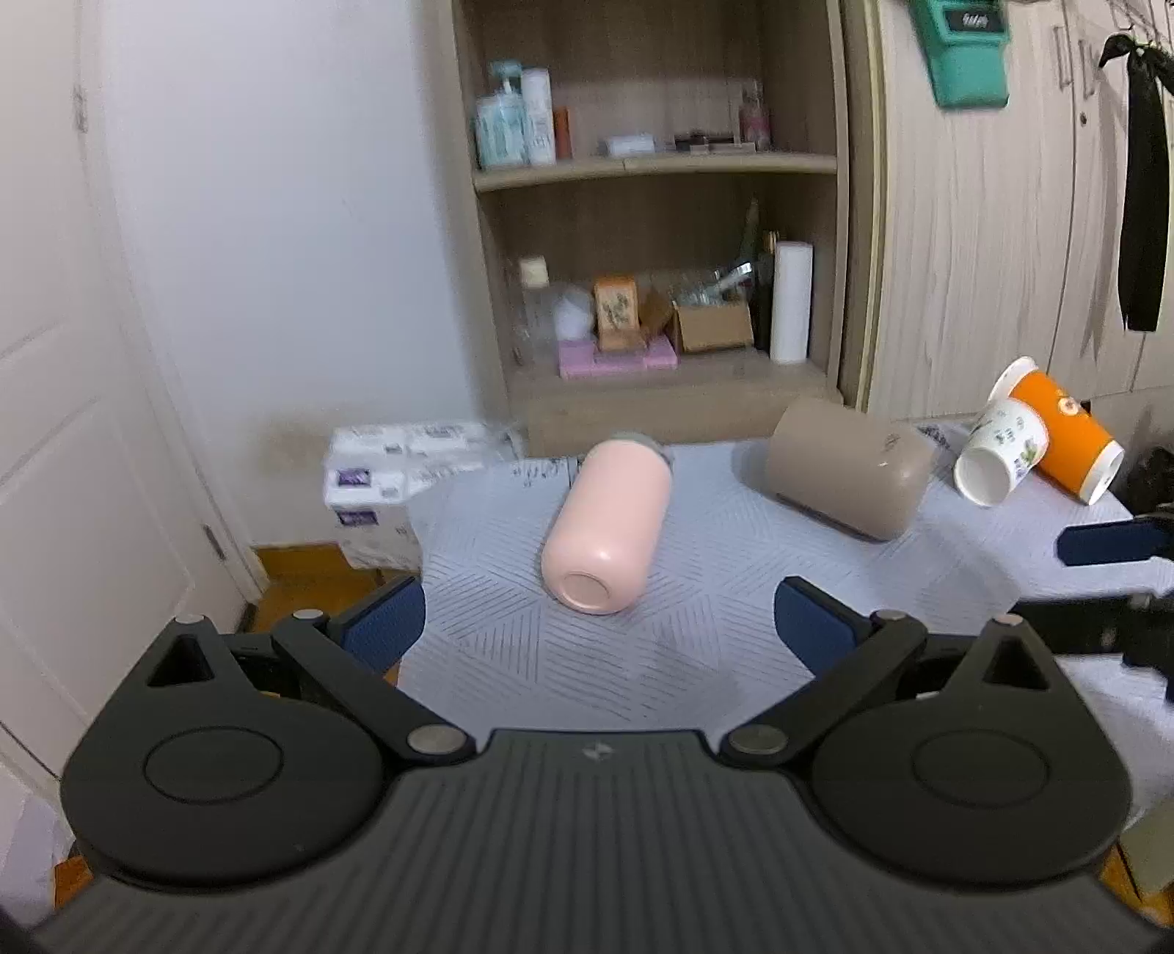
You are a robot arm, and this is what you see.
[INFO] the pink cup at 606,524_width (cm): 6.0
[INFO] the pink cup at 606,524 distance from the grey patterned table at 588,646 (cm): 6.9
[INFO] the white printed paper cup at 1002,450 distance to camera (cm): 32.0
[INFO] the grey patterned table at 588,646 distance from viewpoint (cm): 28.8
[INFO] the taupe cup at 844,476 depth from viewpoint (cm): 31.8
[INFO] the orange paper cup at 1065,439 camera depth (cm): 33.0
